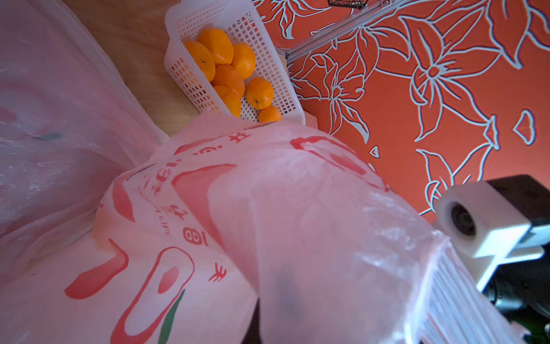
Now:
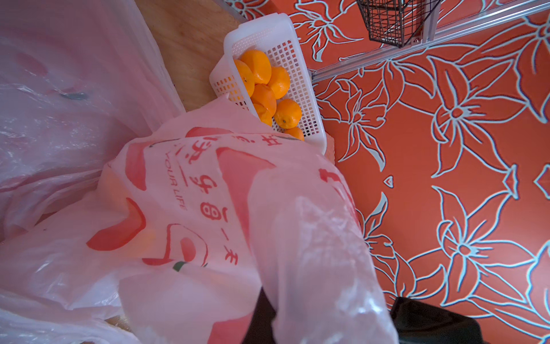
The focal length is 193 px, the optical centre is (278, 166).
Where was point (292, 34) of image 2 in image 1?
[252, 9]
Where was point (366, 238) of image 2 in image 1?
hidden
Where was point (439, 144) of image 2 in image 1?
[419, 106]
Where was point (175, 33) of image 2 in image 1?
[118, 27]
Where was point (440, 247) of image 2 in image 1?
[430, 208]
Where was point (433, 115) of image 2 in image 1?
[411, 78]
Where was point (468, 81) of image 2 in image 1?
[442, 36]
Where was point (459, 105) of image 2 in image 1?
[435, 63]
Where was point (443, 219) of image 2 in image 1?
[429, 181]
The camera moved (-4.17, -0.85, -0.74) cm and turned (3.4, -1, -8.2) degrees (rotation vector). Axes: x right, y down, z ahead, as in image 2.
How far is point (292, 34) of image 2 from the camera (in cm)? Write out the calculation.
Match in image 1: (252, 9)
Lens distortion: small, but non-square pixels can throw off triangulation
Estimated depth ≈ 46.0 cm
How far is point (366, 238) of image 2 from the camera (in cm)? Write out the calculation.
Match in image 1: hidden, so can't triangulate
Estimated depth ≈ 78.0 cm
